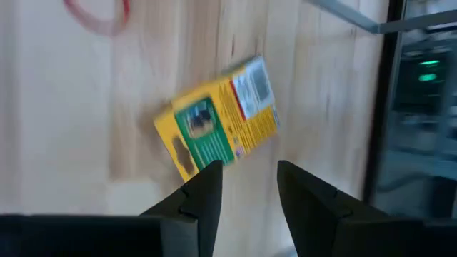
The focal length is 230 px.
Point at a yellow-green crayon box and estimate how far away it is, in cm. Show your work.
Pixel: (217, 128)
Endpoints: (203, 83), (243, 155)
Span in pixels = sqrt((243 - 203)^2 + (155 - 83)^2) = 82 px
Real span: about 7.0 cm
Distance = focal length * real span / span in pixels = 230 * 7.0 / 82 = 19.6 cm
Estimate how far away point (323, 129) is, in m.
0.301
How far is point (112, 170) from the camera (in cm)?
15.2
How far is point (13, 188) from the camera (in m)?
0.123
